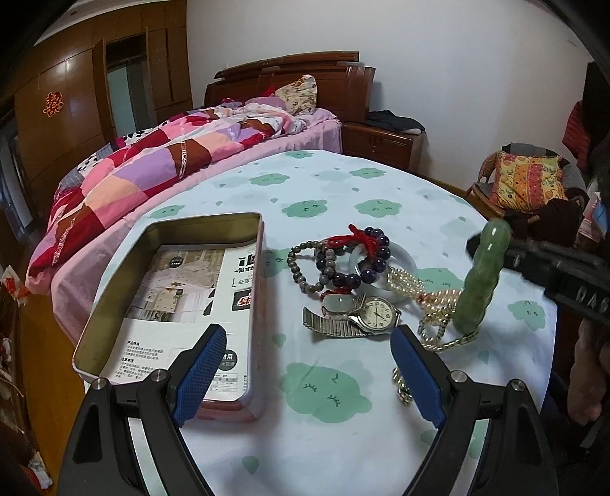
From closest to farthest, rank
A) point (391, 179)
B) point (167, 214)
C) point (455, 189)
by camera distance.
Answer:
point (167, 214), point (391, 179), point (455, 189)

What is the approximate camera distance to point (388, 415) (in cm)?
12.9

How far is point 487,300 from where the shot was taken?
4.12 inches

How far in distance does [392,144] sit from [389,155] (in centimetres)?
8.6

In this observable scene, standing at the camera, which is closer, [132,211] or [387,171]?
[387,171]

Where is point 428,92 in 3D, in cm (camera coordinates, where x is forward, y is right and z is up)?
(120.5, 88.8, 125.0)

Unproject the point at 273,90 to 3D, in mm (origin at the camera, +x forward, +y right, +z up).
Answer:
(1565, -284, 1437)

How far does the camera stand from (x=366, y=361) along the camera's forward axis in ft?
0.542

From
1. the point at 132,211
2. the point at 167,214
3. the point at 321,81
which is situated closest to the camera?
the point at 167,214

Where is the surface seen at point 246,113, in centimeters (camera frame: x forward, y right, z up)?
(127.9, -40.4, 98.1)

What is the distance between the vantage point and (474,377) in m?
0.135

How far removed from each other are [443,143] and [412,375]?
1907 millimetres

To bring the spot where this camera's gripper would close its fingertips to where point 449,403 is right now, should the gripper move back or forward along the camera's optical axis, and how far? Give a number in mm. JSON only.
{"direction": "back", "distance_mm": 73}

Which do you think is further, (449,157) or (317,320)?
(449,157)

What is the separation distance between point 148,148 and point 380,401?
121.9 cm

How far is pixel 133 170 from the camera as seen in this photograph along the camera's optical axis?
2.162 ft

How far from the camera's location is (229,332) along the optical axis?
181mm

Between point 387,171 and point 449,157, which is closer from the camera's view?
point 387,171

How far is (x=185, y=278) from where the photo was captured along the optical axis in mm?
228

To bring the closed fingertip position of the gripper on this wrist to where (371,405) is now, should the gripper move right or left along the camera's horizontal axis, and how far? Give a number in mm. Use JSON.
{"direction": "right", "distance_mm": 44}

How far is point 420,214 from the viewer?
0.309 m

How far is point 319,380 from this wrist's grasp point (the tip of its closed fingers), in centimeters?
5.7

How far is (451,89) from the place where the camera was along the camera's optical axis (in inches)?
42.78

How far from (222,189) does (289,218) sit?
0.513 feet

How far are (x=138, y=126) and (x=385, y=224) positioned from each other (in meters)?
4.013

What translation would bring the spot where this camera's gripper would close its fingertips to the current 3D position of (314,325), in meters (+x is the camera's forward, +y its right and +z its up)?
(0.048, 0.006, -0.014)

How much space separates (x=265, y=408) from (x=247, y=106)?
168.2 cm
